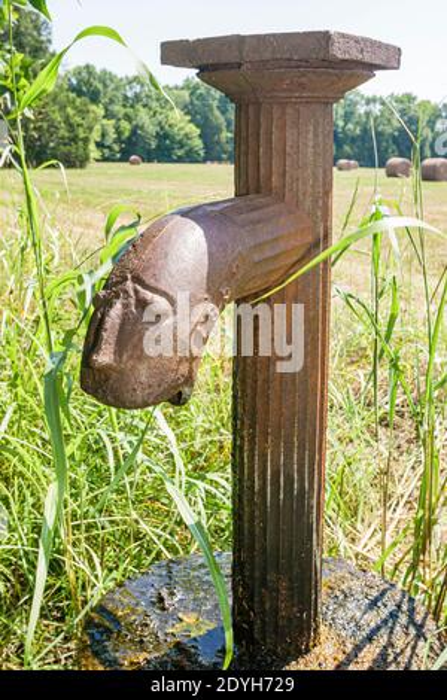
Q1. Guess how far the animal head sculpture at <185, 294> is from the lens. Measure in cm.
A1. 142.3

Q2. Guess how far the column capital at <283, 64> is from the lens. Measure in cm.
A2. 157.0

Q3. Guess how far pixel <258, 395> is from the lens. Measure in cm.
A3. 170.4

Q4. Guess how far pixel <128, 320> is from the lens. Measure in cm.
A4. 140.2

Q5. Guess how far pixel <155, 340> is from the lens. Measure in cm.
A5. 140.1

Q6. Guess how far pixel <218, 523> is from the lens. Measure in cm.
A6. 232.0

